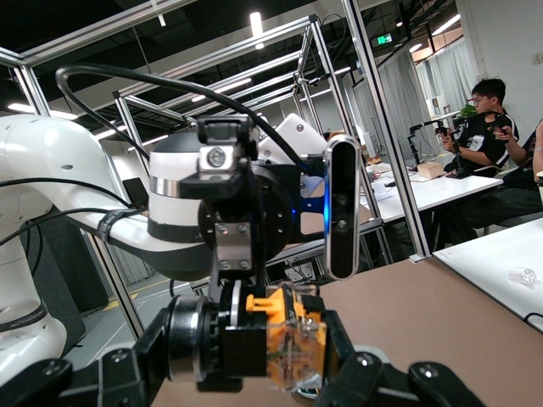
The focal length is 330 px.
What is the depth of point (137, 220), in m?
0.370
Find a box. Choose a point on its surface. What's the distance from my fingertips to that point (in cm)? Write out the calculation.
Where the fingertips would meet: pixel (252, 324), depth ≈ 16.4 cm
Box: pixel (428, 170), depth ≈ 247.9 cm
Ahead = object depth - fingertip depth = 247.9 - 16.4 = 231.5 cm
Right of the fingertips ≈ 118.8 cm
Down from the fingertips ≈ -32.5 cm
Straight-line distance = √(ahead² + right² + down²) = √(231.5² + 118.8² + (-32.5)²) = 262.2 cm
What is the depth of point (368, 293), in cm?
112.2
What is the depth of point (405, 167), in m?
1.195
